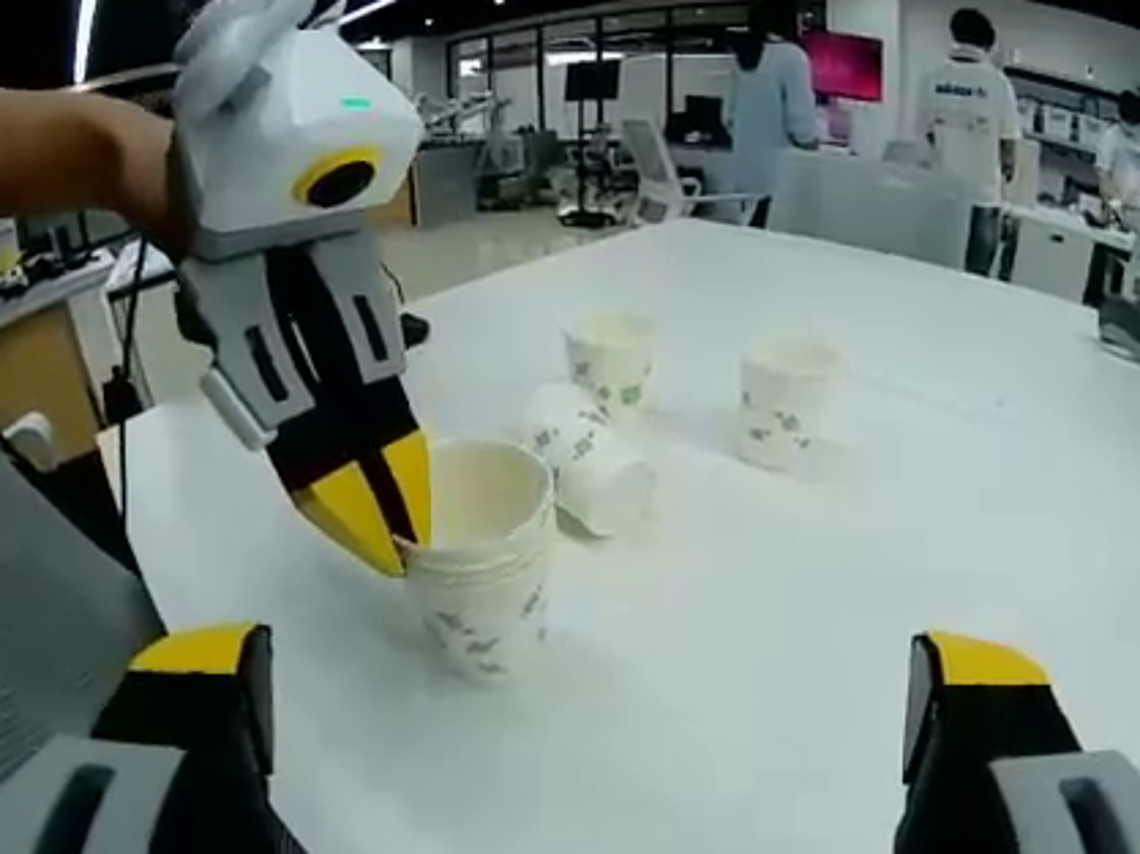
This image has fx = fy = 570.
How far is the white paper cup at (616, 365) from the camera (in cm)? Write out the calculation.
Actual size ≈ 6.1 cm
Edges: (568, 365), (650, 365)
Size in the image = 650 - 568 = 82 px
Distance = focal length × actual size / size in the image = 570 × 6.1 / 82 = 42.4 cm
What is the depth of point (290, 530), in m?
0.339
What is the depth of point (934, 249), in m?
0.979
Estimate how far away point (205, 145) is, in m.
0.137
